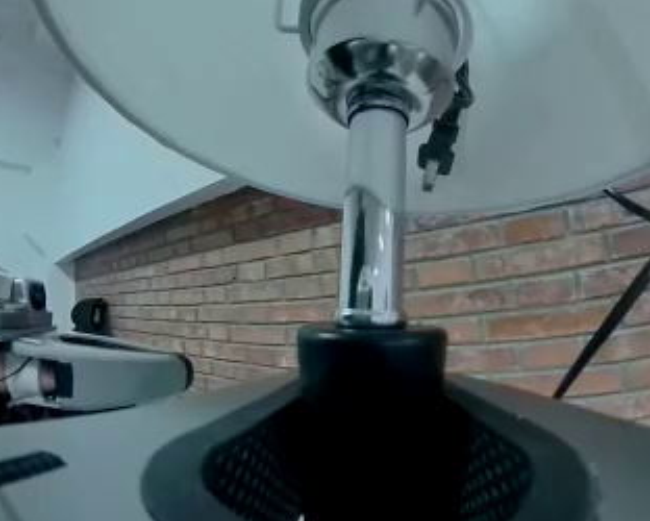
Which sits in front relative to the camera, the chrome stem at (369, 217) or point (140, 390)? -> chrome stem at (369, 217)
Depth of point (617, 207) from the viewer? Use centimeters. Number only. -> 38.7
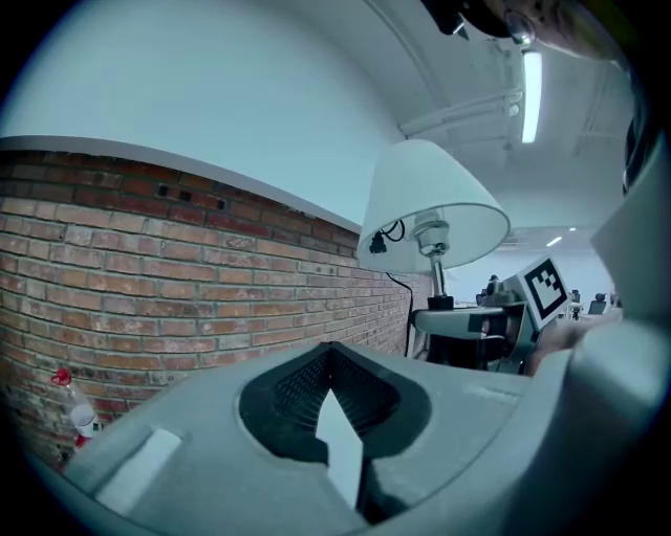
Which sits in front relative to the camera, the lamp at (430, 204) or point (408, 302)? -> lamp at (430, 204)
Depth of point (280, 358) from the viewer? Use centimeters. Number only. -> 8.5
